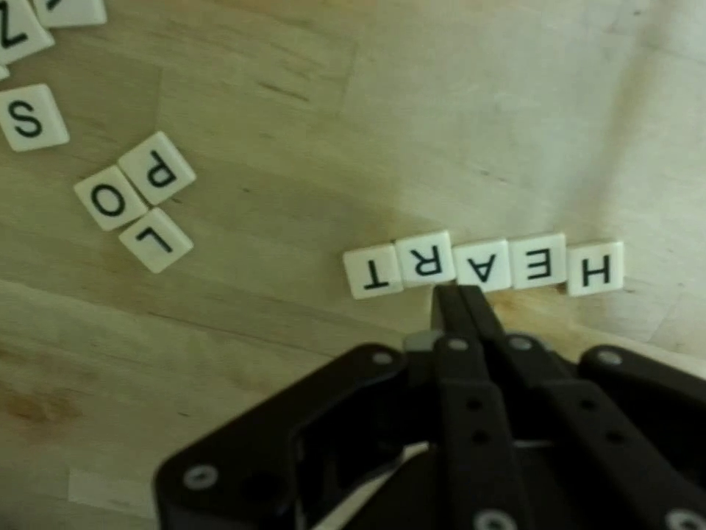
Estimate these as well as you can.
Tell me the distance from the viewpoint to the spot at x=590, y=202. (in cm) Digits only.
17.9

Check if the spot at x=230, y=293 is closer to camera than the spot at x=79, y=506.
yes

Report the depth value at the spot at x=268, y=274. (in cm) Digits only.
19.8

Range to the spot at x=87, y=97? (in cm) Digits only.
17.2

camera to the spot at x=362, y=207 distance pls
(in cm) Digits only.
18.4

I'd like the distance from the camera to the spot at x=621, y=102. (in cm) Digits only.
16.4

